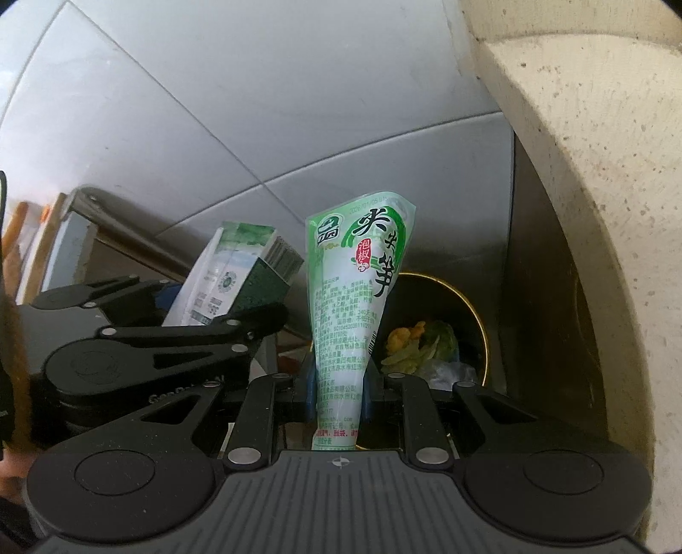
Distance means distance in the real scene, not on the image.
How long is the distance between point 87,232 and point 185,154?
0.14 m

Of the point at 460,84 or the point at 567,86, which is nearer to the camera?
the point at 567,86

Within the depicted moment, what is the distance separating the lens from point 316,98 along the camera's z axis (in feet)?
0.56

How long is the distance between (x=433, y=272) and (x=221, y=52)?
0.36 m

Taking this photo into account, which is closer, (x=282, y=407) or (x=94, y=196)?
(x=282, y=407)

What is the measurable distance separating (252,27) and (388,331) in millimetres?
444

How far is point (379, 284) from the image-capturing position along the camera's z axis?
0.371 feet

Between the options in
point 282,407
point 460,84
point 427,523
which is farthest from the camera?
point 460,84

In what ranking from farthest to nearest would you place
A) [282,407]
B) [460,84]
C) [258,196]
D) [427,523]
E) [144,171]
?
[258,196] > [144,171] > [460,84] > [282,407] > [427,523]

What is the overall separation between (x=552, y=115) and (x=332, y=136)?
0.14m

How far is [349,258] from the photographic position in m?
0.12

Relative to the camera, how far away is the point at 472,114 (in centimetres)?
18.2

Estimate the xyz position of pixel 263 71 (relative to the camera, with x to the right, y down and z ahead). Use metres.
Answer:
(-0.044, -0.123, 0.146)

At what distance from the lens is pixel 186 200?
24.3 cm

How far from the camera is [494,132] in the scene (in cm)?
19.6

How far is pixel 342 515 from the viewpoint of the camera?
4.1cm

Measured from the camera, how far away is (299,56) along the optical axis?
0.14m

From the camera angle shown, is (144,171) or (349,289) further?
(144,171)

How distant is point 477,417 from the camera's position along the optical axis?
67 mm

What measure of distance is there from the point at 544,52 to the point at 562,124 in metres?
0.06

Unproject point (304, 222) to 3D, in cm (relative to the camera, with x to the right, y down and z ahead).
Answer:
(-3.4, -6.2, 29.2)

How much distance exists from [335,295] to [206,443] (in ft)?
0.22

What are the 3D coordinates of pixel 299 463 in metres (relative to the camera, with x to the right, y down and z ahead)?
(-0.008, 0.033, 0.054)
